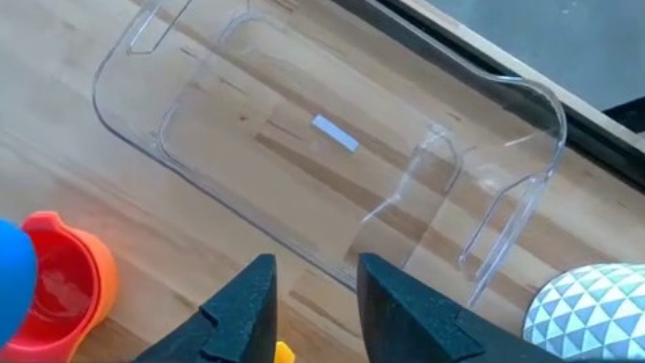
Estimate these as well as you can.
Before grasping the orange cup near (61, 283), what lateral and vertical alignment move is needed (inches)? Use a full sentence.
Answer:
Pointing the fingers straight at the orange cup near (61, 283) calls for a shift of 6.7 inches left and 4.5 inches down.
How far ahead of your fingertips is the orange cup near (61, 283), counting only the way the gripper faces (inches)? Use a full sentence.
Answer:
Projected onto the approach axis, the distance from the fingertips to the orange cup near (61, 283) comes to 7.0 inches.
